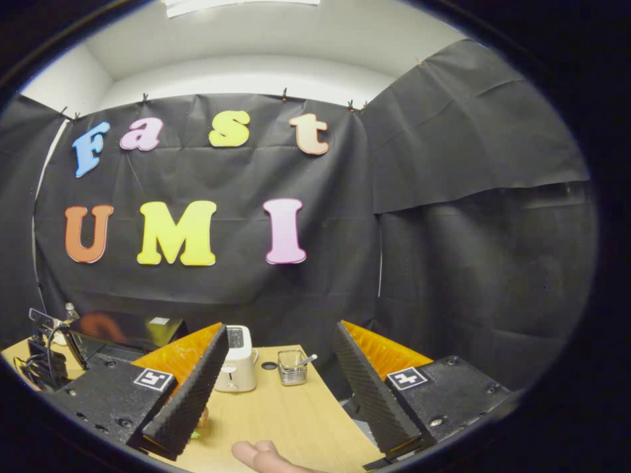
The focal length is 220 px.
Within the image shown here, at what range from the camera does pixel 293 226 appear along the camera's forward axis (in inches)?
35.58

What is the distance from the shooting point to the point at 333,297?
93.5 cm

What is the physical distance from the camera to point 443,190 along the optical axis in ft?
2.154

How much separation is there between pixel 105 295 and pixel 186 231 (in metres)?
0.539

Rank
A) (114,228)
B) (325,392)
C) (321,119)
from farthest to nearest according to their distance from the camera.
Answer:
(321,119), (114,228), (325,392)

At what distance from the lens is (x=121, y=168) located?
64.8 centimetres

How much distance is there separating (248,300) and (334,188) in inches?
27.08

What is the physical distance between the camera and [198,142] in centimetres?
79.9

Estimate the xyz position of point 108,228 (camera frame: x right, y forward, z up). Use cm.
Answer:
(-90.3, 61.1, 5.0)

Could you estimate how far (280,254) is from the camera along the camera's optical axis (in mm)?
875

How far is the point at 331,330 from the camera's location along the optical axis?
91.8 centimetres

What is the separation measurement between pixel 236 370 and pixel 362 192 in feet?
3.182

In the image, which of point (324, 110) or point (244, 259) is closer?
point (244, 259)

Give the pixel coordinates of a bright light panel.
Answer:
(242,2)

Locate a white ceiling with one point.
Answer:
(258, 38)

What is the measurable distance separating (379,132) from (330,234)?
66.3cm

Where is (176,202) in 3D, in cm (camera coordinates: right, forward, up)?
(-58.1, 75.4, 17.3)

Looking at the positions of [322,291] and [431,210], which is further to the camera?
[322,291]

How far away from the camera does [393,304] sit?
882 mm
